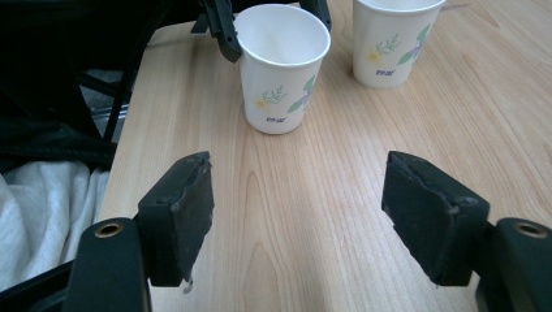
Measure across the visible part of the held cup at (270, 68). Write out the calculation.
Real size ≈ 5.7 cm
Edge pixels: (241, 72), (320, 63)
Apparent size = √((320 − 241)² + (72 − 63)²) = 80 px
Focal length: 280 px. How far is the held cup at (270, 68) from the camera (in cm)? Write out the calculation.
Distance = focal length × real size ÷ apparent size = 280 × 5.7 ÷ 80 = 19.9 cm
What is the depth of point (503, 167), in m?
0.207
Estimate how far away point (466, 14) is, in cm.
31.8
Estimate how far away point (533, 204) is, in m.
0.188
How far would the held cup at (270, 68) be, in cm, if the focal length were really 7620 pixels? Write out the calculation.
Distance = focal length × real size ÷ apparent size = 7620 × 5.7 ÷ 80 = 542.9 cm
